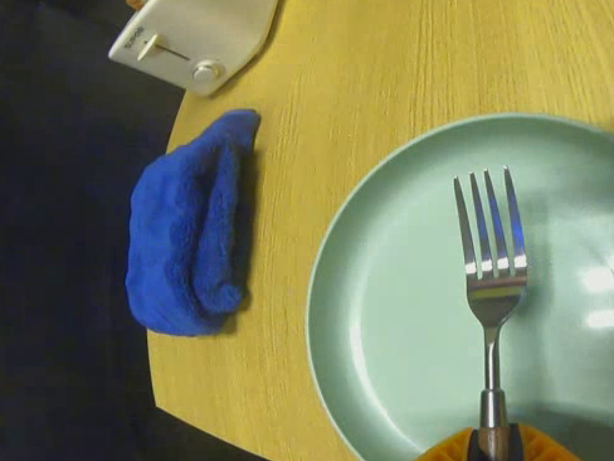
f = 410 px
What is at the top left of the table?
A white toaster
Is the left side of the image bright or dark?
The area beyond the table on the left is very dark.
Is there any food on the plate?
No food is visible on the plate.
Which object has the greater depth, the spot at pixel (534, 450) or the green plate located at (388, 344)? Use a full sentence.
Ranking the spot at pixel (534, 450) and the green plate located at (388, 344) by depth, the farther comes out as the green plate located at (388, 344).
